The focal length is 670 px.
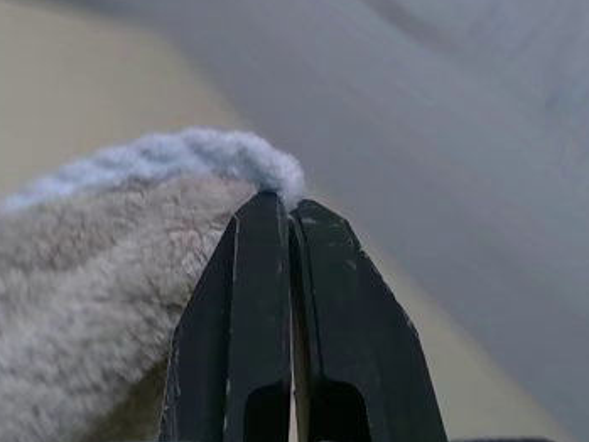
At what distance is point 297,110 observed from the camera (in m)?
1.489

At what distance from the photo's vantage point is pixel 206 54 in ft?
5.149

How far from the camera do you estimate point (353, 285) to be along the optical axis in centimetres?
10.1

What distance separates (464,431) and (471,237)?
652 millimetres

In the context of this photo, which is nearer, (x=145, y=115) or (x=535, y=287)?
(x=145, y=115)

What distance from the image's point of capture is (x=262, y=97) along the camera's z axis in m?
1.522

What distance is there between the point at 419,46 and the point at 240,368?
1.357 m

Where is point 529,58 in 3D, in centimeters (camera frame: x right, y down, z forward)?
(43.7, -30.8, 128.3)

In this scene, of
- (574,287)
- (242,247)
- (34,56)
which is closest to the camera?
(242,247)

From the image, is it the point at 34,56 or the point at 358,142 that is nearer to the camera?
the point at 34,56

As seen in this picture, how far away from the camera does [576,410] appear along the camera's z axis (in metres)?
1.328

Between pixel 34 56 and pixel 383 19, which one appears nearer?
pixel 34 56

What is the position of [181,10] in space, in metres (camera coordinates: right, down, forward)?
(-0.281, -0.521, 1.589)

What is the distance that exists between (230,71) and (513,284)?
76.7 cm

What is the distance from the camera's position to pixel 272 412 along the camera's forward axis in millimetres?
85

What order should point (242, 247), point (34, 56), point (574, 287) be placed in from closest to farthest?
point (242, 247)
point (34, 56)
point (574, 287)

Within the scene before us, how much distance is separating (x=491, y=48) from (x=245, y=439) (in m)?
1.339

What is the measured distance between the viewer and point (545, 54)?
1273mm

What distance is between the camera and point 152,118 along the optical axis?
2.863 ft

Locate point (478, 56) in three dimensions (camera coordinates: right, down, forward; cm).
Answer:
(35.4, -32.2, 131.9)

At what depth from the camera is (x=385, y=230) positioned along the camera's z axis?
1438 mm

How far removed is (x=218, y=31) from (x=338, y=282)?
1531 millimetres

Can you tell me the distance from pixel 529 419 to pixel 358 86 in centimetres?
76.2
